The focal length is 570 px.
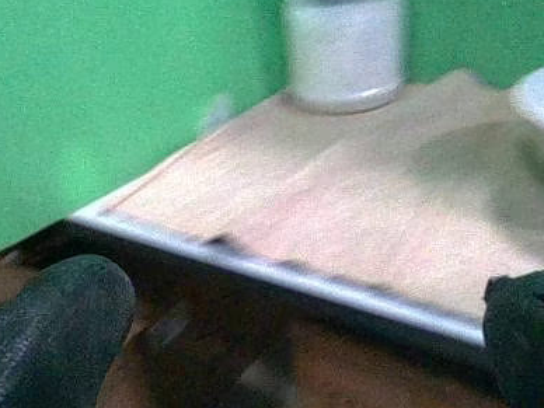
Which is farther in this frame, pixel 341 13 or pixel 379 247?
pixel 341 13

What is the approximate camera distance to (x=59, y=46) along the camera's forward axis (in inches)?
15.80

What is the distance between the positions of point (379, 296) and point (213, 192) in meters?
0.169

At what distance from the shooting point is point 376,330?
308 millimetres

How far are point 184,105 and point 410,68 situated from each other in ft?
0.791

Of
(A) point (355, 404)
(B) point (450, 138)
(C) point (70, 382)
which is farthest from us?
(A) point (355, 404)

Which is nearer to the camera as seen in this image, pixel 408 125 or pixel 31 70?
pixel 31 70

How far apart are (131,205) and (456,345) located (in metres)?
0.262

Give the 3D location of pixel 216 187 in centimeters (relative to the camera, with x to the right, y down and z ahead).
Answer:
(-4.3, -1.2, 44.6)

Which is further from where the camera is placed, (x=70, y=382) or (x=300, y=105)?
(x=300, y=105)

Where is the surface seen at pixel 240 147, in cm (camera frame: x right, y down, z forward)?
(-2.8, -4.8, 49.9)

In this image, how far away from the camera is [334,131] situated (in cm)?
51.1

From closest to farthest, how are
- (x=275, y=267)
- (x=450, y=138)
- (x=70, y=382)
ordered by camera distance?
(x=70, y=382) → (x=275, y=267) → (x=450, y=138)

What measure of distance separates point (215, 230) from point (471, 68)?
12.68 inches

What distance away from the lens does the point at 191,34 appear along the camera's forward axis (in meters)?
0.491

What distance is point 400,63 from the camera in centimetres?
56.3

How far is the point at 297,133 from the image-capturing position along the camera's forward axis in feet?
1.684

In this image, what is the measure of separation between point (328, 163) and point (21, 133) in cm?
22.9

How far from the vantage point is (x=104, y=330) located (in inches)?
3.50

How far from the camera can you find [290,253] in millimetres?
365

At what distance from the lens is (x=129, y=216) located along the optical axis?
1.393 ft

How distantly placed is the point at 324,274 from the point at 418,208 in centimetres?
9.3

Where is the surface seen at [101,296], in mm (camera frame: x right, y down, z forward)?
(-27, 15, 88)
